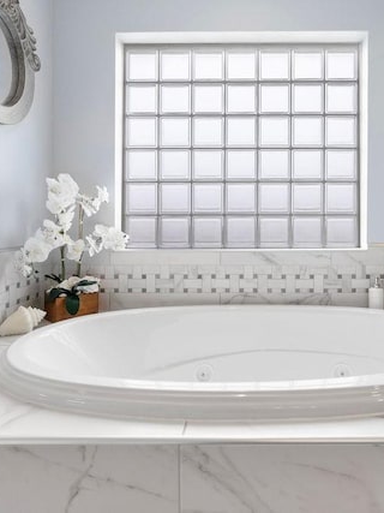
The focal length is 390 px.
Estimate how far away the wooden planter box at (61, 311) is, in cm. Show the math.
Endpoints: (44, 309), (100, 300)
Actual size ~ 26.1 cm
Apparent size = sqrt((100 - 44)**2 + (309 - 300)**2) = 57 px
Depth = focal length * actual size / apparent size = 390 * 26.1 / 57 = 178.6 cm
